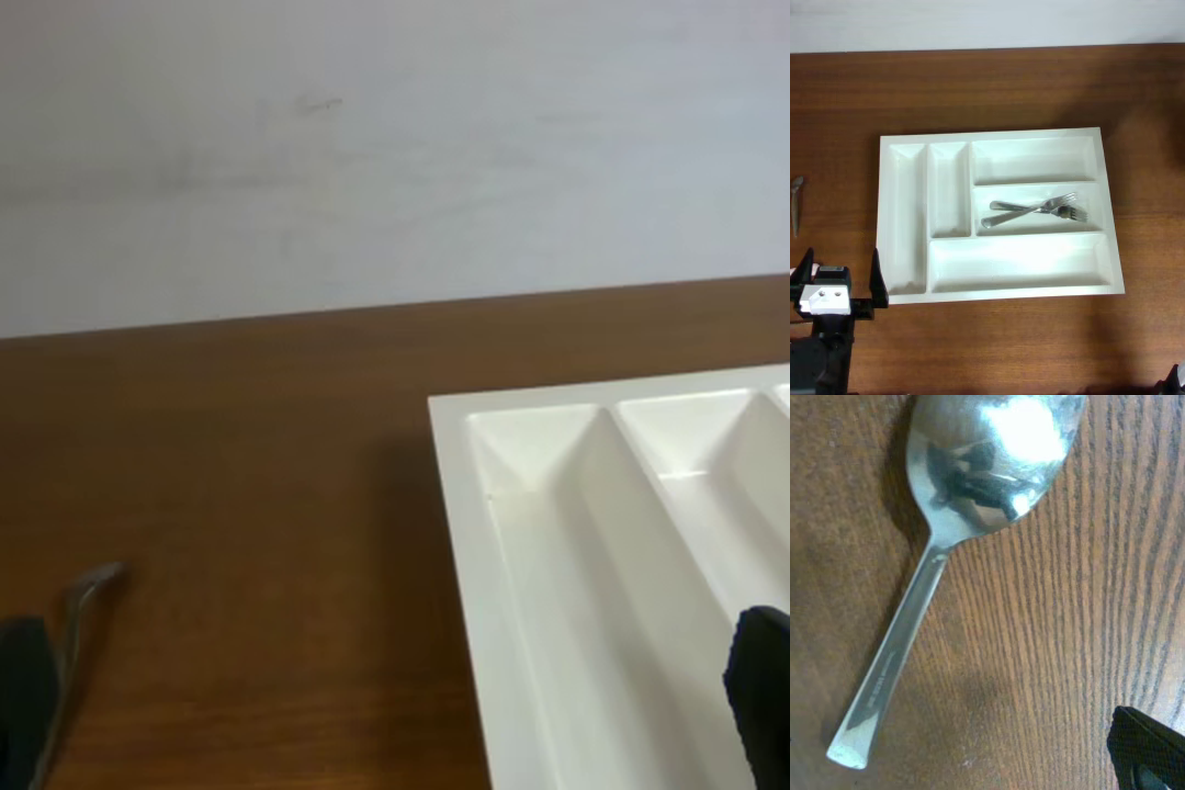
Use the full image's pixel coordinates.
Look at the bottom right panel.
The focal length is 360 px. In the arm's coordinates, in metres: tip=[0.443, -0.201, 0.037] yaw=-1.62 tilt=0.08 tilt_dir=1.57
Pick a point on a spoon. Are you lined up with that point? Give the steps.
Spoon: pixel (925, 603)
Going straight down, the gripper lands at: (954, 637)
Gap right in the image ~ -0.011 m
Gap up in the image ~ 0.014 m
Image right, in the arm's axes = (cos(yaw), sin(yaw)) = (cos(-1.62), sin(-1.62)) = (-0.049, -0.999)
Image up, in the arm's axes = (-sin(yaw), cos(yaw)) = (0.999, -0.049)
Move = gap right * image right + gap up * image up = -0.011 * (-0.049, -0.999) + 0.014 * (0.999, -0.049) = (0.015, 0.010) m
New position = tip + move = (0.443, -0.201) + (0.015, 0.010) = (0.458, -0.191) m
Length of the move = sqrt(0.015**2 + 0.010**2) = 0.018 m
Lined up (within 0.02 m)? 0.018 < 0.02, so yes
